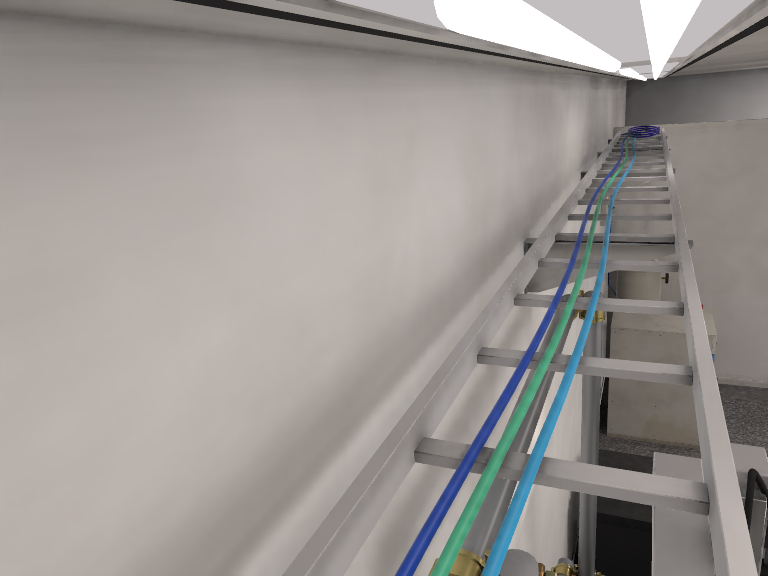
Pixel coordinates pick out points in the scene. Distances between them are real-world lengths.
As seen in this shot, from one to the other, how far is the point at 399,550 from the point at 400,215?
45.8cm

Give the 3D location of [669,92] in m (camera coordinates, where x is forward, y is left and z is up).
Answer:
(6.416, -3.152, 2.159)

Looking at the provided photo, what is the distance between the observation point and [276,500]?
51.8cm

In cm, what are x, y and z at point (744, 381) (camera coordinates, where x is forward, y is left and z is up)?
(492.9, -305.8, -79.3)

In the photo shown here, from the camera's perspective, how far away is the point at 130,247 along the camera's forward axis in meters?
0.357

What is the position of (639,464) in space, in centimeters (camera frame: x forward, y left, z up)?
(308.2, -135.5, -93.6)

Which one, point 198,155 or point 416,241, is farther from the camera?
point 416,241

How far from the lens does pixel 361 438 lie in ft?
2.205

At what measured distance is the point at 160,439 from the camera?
15.27 inches

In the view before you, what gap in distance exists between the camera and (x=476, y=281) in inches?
43.30

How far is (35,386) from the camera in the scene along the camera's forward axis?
1.003 feet

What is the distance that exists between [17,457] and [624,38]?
0.669m

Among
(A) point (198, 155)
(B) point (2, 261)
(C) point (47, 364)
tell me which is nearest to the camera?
(B) point (2, 261)

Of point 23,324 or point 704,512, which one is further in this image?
point 704,512

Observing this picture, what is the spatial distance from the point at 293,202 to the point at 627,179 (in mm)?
2075

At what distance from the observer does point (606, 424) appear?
455.2 cm

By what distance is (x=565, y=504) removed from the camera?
277.0cm

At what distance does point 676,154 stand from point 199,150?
4977 mm

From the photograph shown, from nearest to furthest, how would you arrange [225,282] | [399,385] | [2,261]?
[2,261]
[225,282]
[399,385]

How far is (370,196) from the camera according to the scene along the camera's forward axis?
0.662 metres

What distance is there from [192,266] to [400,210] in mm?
381

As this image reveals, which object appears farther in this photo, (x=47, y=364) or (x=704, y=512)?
(x=704, y=512)

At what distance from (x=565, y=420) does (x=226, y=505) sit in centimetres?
237.2
